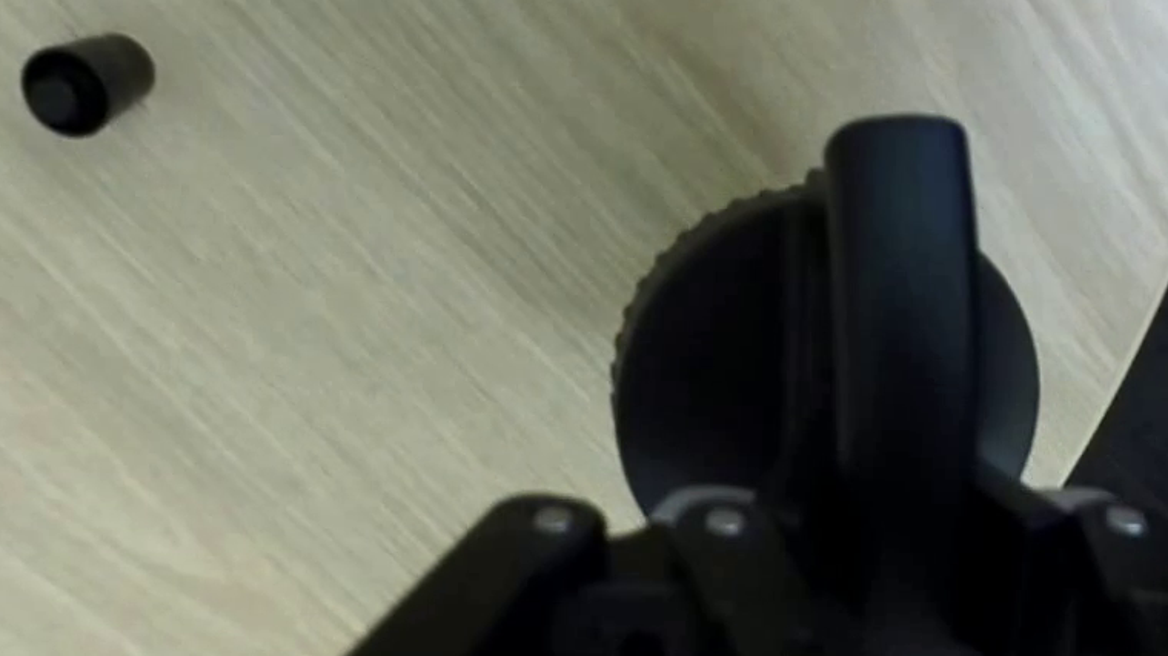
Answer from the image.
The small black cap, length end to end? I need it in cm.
2.8cm.
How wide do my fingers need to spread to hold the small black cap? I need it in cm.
1.8cm.
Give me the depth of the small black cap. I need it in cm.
22.5cm.
